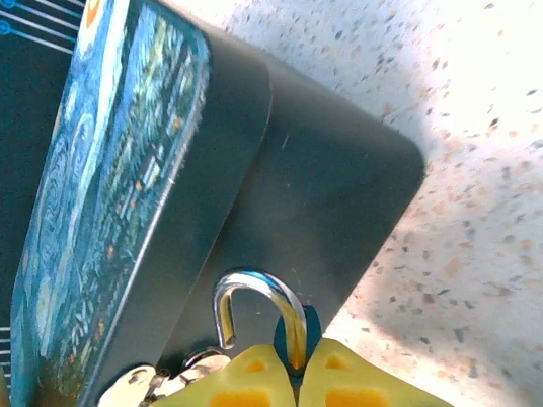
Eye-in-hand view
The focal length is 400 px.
[INFO] measured depth of the speckled table at <514, 176>: 96 millimetres
[INFO] Distance (the speckled table at <514, 176>, the swirly painted tin at <99, 176>): 107 millimetres
[INFO] the surface at <390, 301>–the surface at <472, 5> distance: 89 millimetres
[INFO] larger camera distance the surface at <165, 253> or the surface at <390, 301>: The surface at <390, 301>
[INFO] more distant: the surface at <452, 31> or the surface at <8, 254>: The surface at <8, 254>
[INFO] estimated depth of the swirly painted tin at <99, 176>: 109 millimetres
[INFO] the surface at <516, 130> depth from viewpoint: 97 millimetres
